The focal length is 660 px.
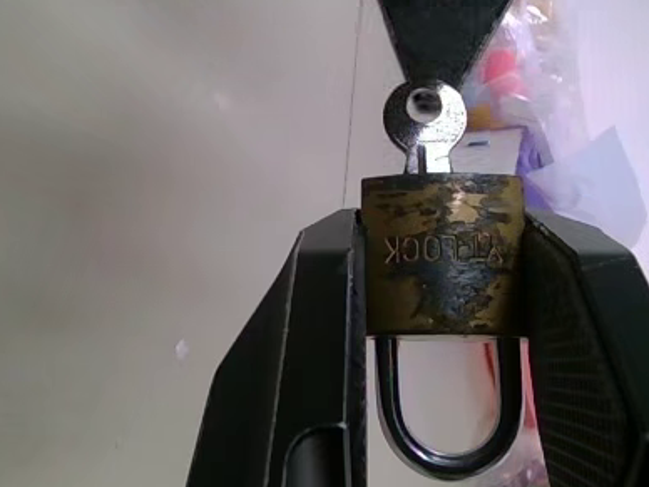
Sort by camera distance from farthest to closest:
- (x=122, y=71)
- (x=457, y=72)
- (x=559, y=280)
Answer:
(x=122, y=71)
(x=457, y=72)
(x=559, y=280)

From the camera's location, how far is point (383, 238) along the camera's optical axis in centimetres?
9.3

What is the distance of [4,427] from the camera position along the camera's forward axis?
16.1 centimetres

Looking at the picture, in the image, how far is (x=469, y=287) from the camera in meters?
0.089

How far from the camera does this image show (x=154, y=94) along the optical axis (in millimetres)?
218

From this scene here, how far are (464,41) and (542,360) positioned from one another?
0.167 feet

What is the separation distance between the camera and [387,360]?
0.100 meters

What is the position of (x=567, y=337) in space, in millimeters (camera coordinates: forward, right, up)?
(74, 27, -10)

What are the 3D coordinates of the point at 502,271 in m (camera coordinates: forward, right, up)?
(0.091, 0.024, -0.004)

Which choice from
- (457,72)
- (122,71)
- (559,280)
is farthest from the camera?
(122,71)

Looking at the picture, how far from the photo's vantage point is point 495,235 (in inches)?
3.59

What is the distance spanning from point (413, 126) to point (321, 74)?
24.0 cm

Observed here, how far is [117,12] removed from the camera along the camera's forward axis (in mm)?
205

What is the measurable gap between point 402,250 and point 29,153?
0.122 m

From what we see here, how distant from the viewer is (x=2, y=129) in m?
0.166

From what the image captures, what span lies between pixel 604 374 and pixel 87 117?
16.6 cm

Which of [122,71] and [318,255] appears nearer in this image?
[318,255]

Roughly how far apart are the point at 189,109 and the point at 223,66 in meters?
0.031

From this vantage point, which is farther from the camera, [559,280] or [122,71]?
[122,71]

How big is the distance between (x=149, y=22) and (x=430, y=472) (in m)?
0.175

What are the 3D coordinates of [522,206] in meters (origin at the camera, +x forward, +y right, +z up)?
(0.095, 0.029, 0.005)

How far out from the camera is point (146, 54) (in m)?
0.215

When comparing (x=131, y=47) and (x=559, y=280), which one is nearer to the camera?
(x=559, y=280)
